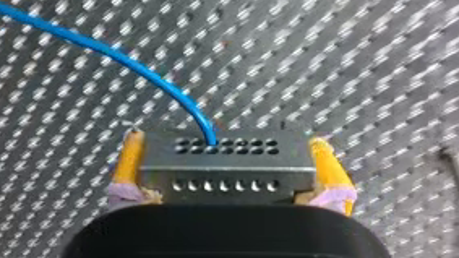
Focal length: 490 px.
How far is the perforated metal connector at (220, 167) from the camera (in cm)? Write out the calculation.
Actual size ≈ 4.2 cm
Edges: (143, 165), (313, 170)
Apparent size = sqrt((313 - 143)^2 + (170 - 165)^2) = 170 px
Distance from the camera = focal length * actual size / apparent size = 490 * 4.2 / 170 = 12.1 cm
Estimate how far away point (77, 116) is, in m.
0.364
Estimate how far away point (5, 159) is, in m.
0.393
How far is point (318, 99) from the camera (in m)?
0.324
